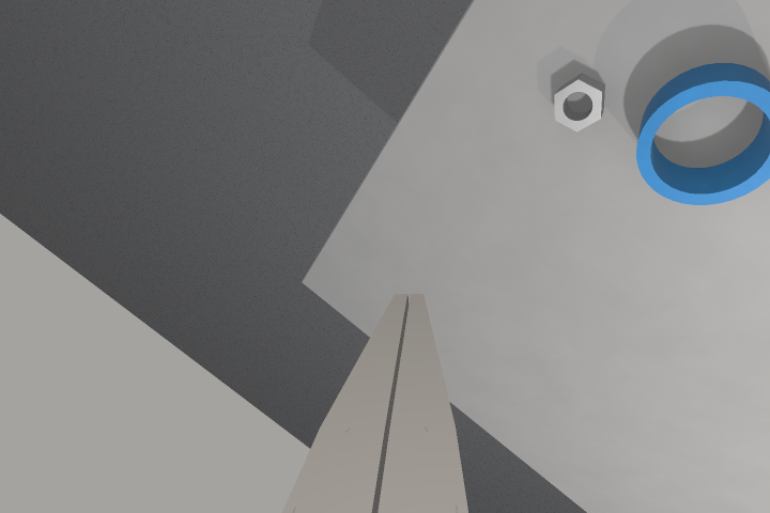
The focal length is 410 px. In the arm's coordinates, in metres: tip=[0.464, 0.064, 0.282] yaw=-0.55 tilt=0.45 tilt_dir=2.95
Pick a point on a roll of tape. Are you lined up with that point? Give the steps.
Roll of tape: at (730, 171)
Going straight down, the gripper lands at: (580, 58)
Offset right in the image ≈ 0.136 m
Offset up in the image ≈ -0.068 m
Image right, in the arm's axes = (cos(yaw), sin(yaw)) = (cos(-0.55), sin(-0.55)) = (0.853, -0.523)
Image up, in the arm's axes = (-sin(yaw), cos(yaw)) = (0.523, 0.853)
Move = offset right * image right + offset up * image up = 0.136 * (0.853, -0.523) + (-0.068) * (0.523, 0.853) = (0.080, -0.129) m
New position = tip + move = (0.464, 0.064) + (0.080, -0.129) = (0.544, -0.065) m
Distance to move = sqrt(0.080^2 + (-0.129)^2) = 0.152 m
Lined up (within 0.02 m)? 0.152 >= 0.02, so no
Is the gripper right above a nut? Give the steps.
Nut: at (575, 117)
Going straight down, the gripper lands at: (580, 58)
Offset right in the image ≈ 0.007 m
Offset up in the image ≈ -0.045 m
Image right, in the arm's axes = (cos(yaw), sin(yaw)) = (cos(-0.55), sin(-0.55)) = (0.853, -0.523)
Image up, in the arm's axes = (-sin(yaw), cos(yaw)) = (0.523, 0.853)
Move = offset right * image right + offset up * image up = 0.007 * (0.853, -0.523) + (-0.045) * (0.523, 0.853) = (-0.018, -0.042) m
New position = tip + move = (0.464, 0.064) + (-0.018, -0.042) = (0.446, 0.022) m
Distance to move = sqrt((-0.018)^2 + (-0.042)^2) = 0.046 m
Lined up (within 0.02 m)? 0.046 >= 0.02, so no
